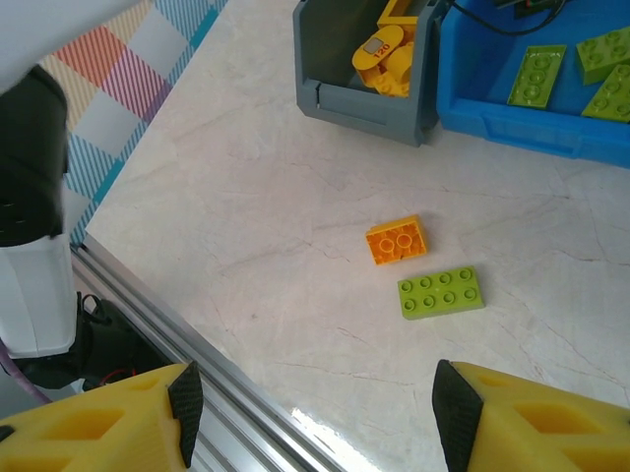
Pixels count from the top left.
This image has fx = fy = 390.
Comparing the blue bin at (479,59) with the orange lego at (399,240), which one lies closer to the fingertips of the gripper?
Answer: the orange lego
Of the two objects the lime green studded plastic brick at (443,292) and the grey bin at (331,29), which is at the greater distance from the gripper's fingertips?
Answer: the grey bin
